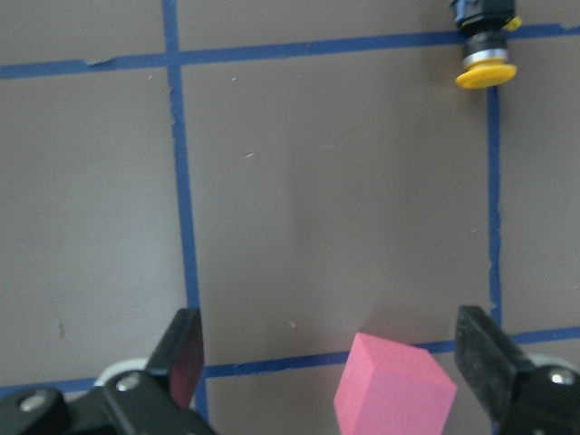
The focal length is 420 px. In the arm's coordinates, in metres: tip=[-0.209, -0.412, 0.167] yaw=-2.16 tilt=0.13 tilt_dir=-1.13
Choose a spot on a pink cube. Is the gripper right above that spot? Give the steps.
Pink cube: pixel (393, 391)
Spot straight below the gripper: (303, 245)
Offset right in the image ≈ 0.055 m
Offset up in the image ≈ -0.088 m
Image right, in the arm's axes = (cos(yaw), sin(yaw)) = (cos(-2.16), sin(-2.16)) = (-0.556, -0.831)
Image up, in the arm's axes = (-sin(yaw), cos(yaw)) = (0.831, -0.556)
Move = offset right × image right + offset up × image up = 0.055 × (-0.556, -0.831) + (-0.088) × (0.831, -0.556) = (-0.104, 0.003) m
Target = tip + move = (-0.209, -0.412) + (-0.104, 0.003) = (-0.313, -0.409) m
Distance to move = √((-0.104)² + 0.003²) = 0.104 m
Lined up (within 0.02 m)? 0.104 ≥ 0.02, so no
